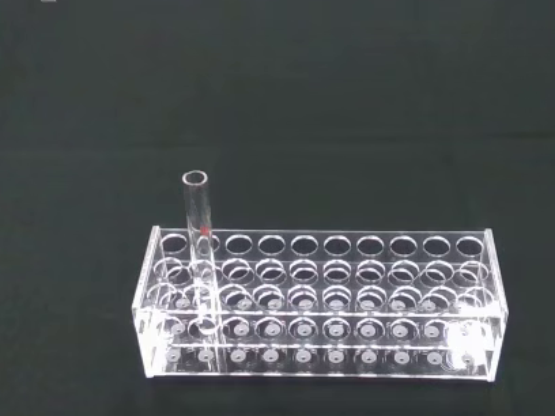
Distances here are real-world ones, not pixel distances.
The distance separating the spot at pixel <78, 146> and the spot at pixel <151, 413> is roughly 13 inches.
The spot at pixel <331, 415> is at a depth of 23 inches.
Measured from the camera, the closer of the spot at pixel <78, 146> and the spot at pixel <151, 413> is the spot at pixel <151, 413>.
